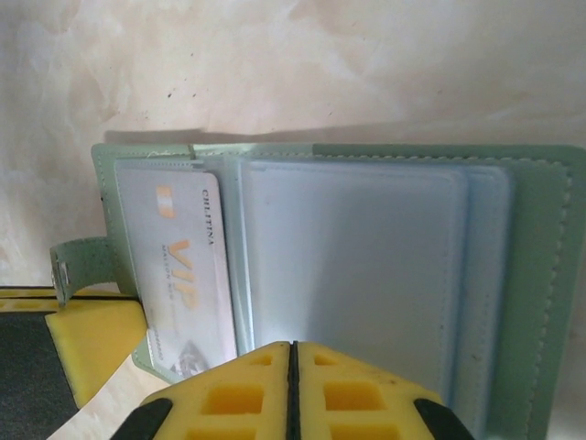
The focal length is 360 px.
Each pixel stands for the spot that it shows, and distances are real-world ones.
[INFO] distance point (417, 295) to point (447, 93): 46 mm
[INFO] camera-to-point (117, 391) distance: 199 mm
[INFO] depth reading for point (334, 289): 97 mm
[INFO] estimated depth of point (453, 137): 77 mm
